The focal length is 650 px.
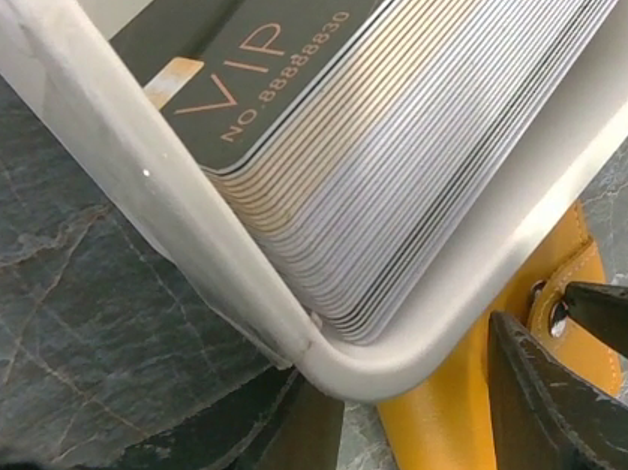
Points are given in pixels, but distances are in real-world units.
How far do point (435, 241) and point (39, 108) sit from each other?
0.065 meters

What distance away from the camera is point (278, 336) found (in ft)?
0.262

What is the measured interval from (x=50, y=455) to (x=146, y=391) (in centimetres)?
1.9

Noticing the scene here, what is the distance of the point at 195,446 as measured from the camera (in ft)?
0.260

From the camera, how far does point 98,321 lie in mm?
127

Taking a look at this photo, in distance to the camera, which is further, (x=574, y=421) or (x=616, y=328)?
(x=616, y=328)

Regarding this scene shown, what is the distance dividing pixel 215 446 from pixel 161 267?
0.059 meters

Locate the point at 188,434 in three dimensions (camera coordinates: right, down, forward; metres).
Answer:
(-0.015, 0.025, 0.085)

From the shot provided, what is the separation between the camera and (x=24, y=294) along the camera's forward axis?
0.395 ft

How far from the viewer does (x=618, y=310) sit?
146mm

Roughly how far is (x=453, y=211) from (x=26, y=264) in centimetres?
7.4

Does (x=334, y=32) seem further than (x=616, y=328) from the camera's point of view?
No

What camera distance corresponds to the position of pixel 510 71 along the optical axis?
9.6cm

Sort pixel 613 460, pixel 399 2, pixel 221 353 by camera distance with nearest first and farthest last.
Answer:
pixel 613 460 → pixel 399 2 → pixel 221 353

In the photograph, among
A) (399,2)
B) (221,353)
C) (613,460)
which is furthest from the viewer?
(221,353)

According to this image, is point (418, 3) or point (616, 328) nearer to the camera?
point (418, 3)

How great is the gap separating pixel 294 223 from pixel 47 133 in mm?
60

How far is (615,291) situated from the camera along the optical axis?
0.148 meters

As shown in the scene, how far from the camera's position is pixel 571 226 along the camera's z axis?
16.8 cm

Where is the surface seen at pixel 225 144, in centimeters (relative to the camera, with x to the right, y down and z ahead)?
(-1.0, -1.0, 7.8)

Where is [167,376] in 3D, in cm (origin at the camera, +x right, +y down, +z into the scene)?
(-2.8, 2.8, 13.5)

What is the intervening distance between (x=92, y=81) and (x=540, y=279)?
12.9 centimetres

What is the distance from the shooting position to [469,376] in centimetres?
16.0
